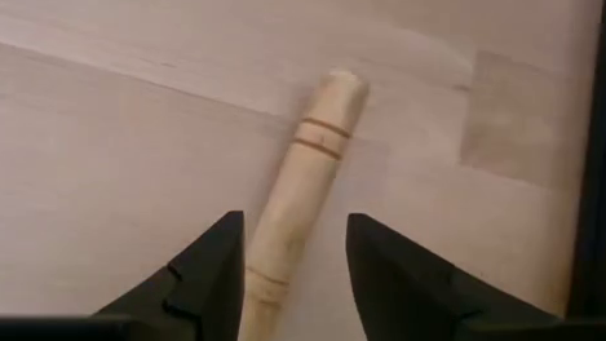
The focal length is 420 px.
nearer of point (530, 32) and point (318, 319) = point (318, 319)
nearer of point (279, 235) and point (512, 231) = point (279, 235)
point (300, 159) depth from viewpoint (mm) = 133
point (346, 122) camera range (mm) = 137
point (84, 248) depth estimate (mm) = 127
